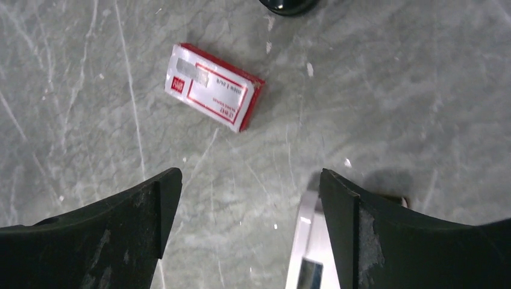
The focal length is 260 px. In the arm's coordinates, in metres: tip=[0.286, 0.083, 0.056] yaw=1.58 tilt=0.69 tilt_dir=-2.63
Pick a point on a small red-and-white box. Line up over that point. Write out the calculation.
Small red-and-white box: pixel (210, 84)
Where the gripper would land: (277, 151)
Error right in the picture ≈ -0.044 m
Error up in the picture ≈ 0.048 m
Picture right, in the arm's axes = (cos(yaw), sin(yaw)) = (cos(1.58), sin(1.58)) = (-0.009, 1.000)
Picture up, in the arm's axes = (-sin(yaw), cos(yaw)) = (-1.000, -0.009)
Move = error right * picture right + error up * picture up = -0.044 * (-0.009, 1.000) + 0.048 * (-1.000, -0.009) = (-0.048, -0.044) m
New position = tip + move = (0.286, 0.083) + (-0.048, -0.044) = (0.238, 0.039) m
Length of the move = sqrt((-0.048)^2 + (-0.044)^2) = 0.065 m
Lined up to begin with (within 0.02 m)? 0.065 >= 0.02, so no
